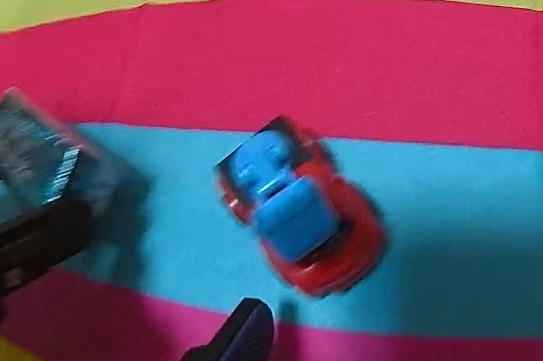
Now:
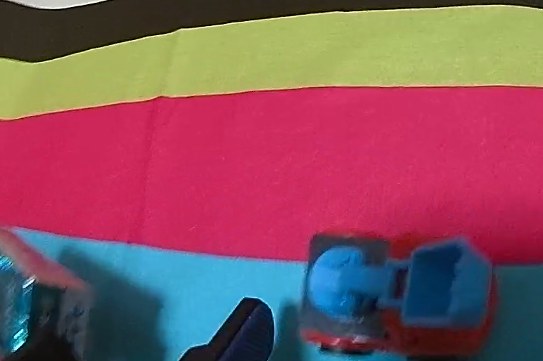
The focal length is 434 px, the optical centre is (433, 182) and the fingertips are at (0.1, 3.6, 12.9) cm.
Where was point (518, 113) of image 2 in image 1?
[455, 20]
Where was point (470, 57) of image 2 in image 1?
out of view
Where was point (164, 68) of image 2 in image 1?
out of view
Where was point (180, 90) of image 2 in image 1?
out of view
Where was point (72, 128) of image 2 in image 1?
[65, 35]
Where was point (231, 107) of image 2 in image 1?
[209, 9]
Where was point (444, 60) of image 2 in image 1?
out of view
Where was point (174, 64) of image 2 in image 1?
out of view
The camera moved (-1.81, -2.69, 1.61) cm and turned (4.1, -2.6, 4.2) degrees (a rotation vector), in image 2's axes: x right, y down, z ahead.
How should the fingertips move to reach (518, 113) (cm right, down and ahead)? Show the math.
Match in image 1: (455, 20)
Lens distortion: too large to triangulate
Estimated depth ≈ 14.6 cm
Right of the camera = (x - centre x) · depth / focal length = (518 - 433) · 14.6 / 434 = 2.9 cm
Down from the camera = (y - centre y) · depth / focal length = (113 - 182) · 14.6 / 434 = -2.3 cm
Offset = (right, down, depth) - fingertips = (2.9, -2.3, 14.6) - (0.1, 3.6, 12.9) = (2.8, -5.9, 1.7) cm
If I closed now, would that point be between the fingertips? no
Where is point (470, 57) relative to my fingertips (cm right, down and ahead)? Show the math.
Match in image 1: out of view, so can't triangulate
Estimated depth ≈ 15.7 cm
Right of the camera ≈ 1.4 cm
Down from the camera ≈ -4.7 cm
Offset = (right, down, depth) - fingertips = (1.4, -4.7, 15.7) - (0.1, 3.6, 12.9) = (1.3, -8.3, 2.8) cm
If I closed now, would that point be between the fingertips? no
